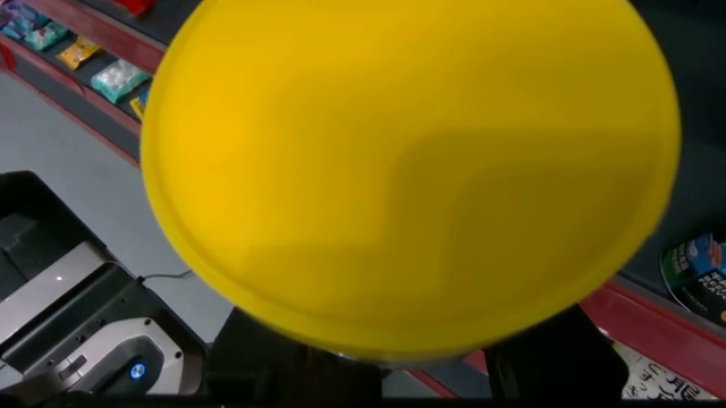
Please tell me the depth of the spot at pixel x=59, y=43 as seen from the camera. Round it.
approx. 114 centimeters
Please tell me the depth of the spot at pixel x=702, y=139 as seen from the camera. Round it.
approx. 29 centimeters
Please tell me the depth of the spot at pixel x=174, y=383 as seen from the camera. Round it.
approx. 40 centimeters
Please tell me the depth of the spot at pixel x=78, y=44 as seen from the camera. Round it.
approx. 109 centimeters
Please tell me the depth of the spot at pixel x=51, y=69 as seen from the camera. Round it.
approx. 112 centimeters
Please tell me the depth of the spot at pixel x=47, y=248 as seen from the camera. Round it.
approx. 47 centimeters
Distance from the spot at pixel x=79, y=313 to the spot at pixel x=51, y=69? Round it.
approx. 106 centimeters
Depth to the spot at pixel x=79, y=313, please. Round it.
approx. 44 centimeters
